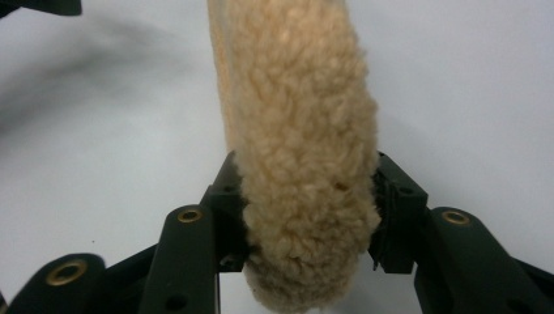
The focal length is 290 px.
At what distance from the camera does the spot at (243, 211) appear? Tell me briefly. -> The z-distance from the camera to the spot at (243, 211) is 7 centimetres.
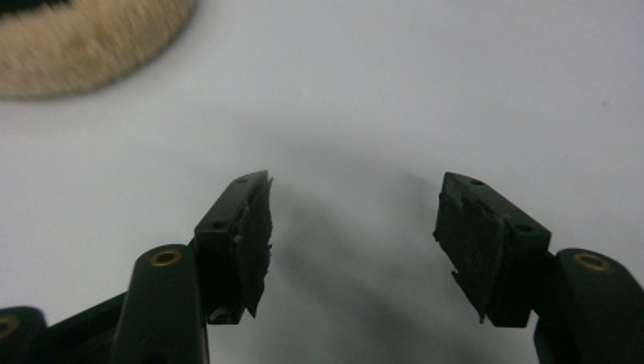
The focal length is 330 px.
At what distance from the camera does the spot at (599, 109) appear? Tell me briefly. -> The z-distance from the camera to the spot at (599, 109) is 14 centimetres.
